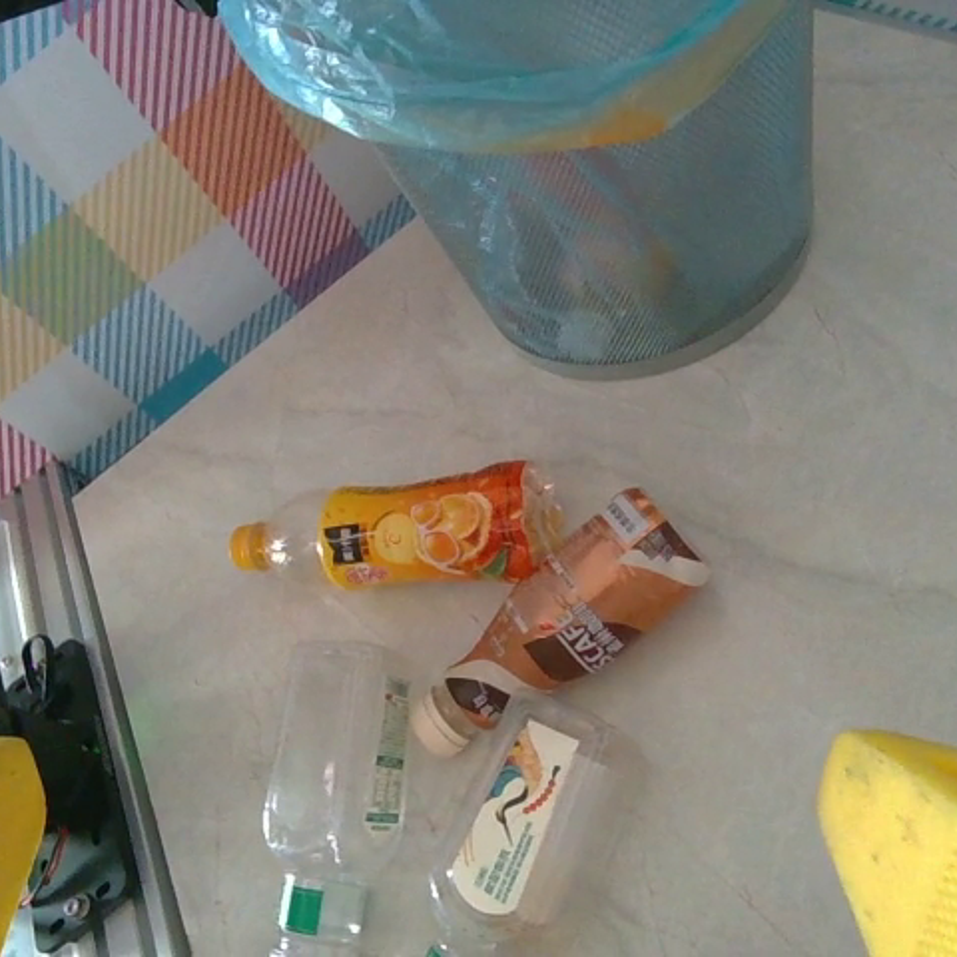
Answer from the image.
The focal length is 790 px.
**Going left to right through the image, is the brown-label bottle @ (585, 621) the first of the brown-label bottle @ (585, 621) and the orange-label bottle @ (407, 527) you would count?**
no

**Which sideways direction, right or left, would not bring the gripper nearer to the brown-label bottle @ (585, 621) as the camera sees it?**
left

